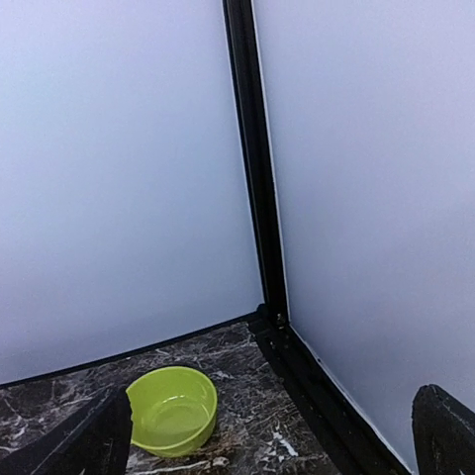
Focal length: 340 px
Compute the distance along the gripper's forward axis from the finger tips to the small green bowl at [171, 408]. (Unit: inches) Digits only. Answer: 6.7
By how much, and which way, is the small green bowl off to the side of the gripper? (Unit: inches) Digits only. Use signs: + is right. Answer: -4.6
